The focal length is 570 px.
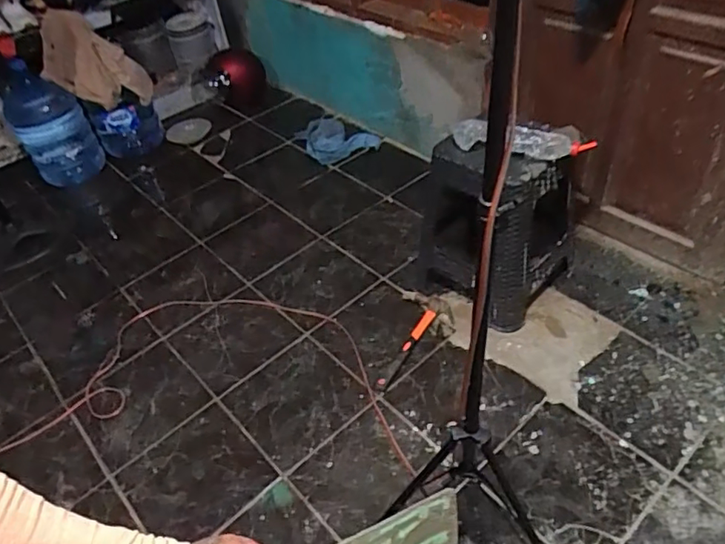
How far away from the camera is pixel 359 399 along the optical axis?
1.479m

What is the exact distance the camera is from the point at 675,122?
58.18 inches

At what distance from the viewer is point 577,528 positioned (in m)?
1.196

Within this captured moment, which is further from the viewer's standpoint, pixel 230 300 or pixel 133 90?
pixel 133 90

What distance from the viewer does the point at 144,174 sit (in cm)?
242.5

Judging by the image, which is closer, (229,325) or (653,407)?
(653,407)

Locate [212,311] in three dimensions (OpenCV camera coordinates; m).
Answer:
(-0.459, 0.121, 1.742)

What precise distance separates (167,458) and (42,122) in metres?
1.414

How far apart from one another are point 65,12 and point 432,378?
196.9 cm

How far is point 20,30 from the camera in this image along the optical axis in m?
2.203

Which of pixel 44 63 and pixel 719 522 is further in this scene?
pixel 44 63

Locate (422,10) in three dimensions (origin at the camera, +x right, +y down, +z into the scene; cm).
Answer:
(20.0, -87.7, 191.5)

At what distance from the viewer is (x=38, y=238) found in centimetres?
208.0

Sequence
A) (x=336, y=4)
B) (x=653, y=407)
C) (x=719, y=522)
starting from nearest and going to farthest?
(x=719, y=522) → (x=653, y=407) → (x=336, y=4)

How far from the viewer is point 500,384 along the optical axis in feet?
4.775

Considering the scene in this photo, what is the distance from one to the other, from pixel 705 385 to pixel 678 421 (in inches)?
5.54

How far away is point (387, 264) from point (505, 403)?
2.083 ft

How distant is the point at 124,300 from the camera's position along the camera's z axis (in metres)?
1.794

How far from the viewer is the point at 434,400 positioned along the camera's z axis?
144.9cm

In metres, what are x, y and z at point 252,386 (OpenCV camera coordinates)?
(-0.299, 0.311, 1.549)

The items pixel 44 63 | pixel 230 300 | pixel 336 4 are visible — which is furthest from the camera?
pixel 336 4

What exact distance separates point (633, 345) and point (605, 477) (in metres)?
0.407

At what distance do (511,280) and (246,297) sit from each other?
82.1 centimetres
